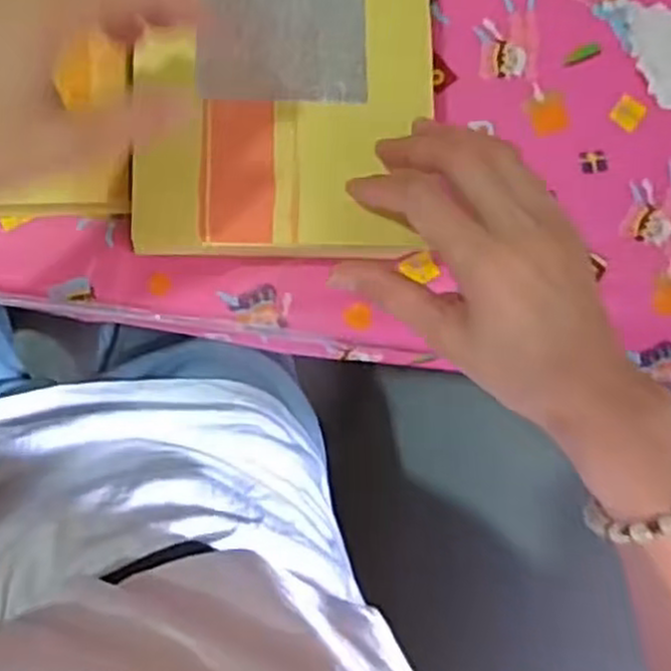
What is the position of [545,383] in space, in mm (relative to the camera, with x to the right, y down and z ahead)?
(83, 17, 350)

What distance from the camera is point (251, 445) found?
1.963ft

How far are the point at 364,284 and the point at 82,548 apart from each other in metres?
0.23

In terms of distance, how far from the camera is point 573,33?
506 millimetres

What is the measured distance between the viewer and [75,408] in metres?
0.58

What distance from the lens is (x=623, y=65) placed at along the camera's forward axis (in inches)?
20.24

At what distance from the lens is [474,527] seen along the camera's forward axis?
3.001ft

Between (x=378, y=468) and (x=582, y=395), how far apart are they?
0.77 metres

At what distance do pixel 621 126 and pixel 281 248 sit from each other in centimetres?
26.0

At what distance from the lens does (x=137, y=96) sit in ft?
1.23

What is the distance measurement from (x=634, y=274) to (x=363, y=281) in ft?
0.73

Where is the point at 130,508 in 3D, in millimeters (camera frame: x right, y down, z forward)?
(-131, 107, 479)

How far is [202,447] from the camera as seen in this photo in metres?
0.58

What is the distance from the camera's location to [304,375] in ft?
3.76

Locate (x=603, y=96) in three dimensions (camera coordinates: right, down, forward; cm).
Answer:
(16.7, -15.7, 51.7)

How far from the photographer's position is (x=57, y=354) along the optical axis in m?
1.12

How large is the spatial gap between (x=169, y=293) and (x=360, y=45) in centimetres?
18.0

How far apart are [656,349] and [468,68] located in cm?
20.5
